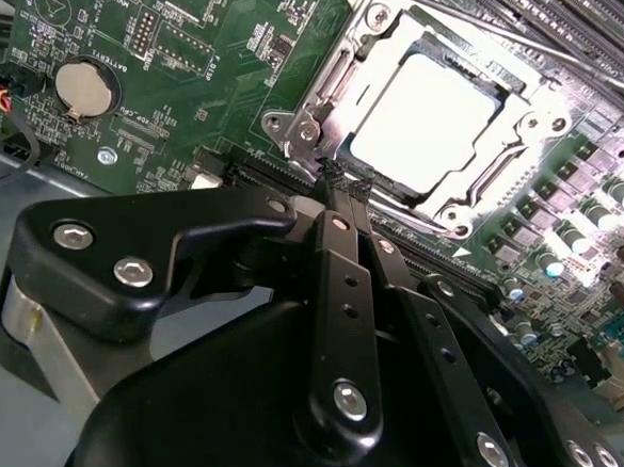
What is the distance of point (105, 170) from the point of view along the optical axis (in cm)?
17.3

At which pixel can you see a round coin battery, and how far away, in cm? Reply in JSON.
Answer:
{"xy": [81, 89], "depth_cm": 15.0}

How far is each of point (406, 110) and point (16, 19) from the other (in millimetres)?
141

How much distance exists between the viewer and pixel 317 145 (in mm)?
160

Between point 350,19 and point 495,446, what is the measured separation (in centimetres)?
12.8

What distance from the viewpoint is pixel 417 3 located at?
0.448ft

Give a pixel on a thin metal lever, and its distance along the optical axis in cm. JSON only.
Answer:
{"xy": [530, 46], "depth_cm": 14.6}

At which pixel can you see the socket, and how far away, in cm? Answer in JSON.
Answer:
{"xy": [541, 108], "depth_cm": 15.6}

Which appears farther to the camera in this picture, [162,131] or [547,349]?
[547,349]

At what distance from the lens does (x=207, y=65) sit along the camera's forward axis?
15.1 cm

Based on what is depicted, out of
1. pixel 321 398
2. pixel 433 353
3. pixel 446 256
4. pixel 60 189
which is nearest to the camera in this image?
pixel 321 398

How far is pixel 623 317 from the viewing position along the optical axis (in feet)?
0.695

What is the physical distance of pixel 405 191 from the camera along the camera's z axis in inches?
6.86

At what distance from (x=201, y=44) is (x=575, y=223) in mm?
170

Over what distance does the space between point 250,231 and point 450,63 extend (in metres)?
0.096

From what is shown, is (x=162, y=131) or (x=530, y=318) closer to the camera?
(x=162, y=131)

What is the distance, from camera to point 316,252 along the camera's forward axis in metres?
0.102

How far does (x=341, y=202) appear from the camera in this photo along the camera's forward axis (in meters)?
0.140

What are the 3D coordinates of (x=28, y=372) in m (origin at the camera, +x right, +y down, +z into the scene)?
(-0.054, 0.026, 0.079)

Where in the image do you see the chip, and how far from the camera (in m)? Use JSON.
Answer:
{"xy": [419, 118], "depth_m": 0.153}

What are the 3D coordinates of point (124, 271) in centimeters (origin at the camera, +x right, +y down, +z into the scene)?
(-3.2, 0.6, 7.1)
